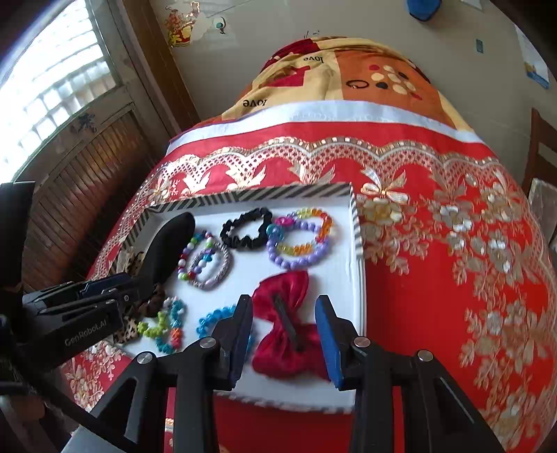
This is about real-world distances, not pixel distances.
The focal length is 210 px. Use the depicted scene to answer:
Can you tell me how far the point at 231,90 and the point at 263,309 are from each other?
73.2 centimetres

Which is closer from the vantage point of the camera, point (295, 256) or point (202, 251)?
point (295, 256)

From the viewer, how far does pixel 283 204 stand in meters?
0.268

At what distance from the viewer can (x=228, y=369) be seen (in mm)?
68

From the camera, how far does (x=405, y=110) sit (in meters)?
0.269

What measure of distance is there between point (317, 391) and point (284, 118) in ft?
1.288

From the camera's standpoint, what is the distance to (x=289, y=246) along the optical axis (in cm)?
23.3

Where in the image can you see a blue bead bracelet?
[212, 318]

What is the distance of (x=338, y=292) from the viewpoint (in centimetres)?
19.3

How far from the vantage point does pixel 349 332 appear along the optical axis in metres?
0.085

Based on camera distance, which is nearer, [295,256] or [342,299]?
[342,299]

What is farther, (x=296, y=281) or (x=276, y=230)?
(x=276, y=230)

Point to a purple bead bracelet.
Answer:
(296, 257)

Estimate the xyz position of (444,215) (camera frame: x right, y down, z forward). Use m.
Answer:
(0.208, -0.040, 0.213)

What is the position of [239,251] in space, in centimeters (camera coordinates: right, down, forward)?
(-4.8, 0.5, 24.9)

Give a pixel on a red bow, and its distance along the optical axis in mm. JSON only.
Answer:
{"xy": [283, 328], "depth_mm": 166}

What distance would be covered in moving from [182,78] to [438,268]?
0.908m

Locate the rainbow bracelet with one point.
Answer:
[306,228]

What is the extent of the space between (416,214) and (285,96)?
12.75 inches

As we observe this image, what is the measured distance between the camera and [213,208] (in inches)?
11.50

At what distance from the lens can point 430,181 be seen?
9.51 inches
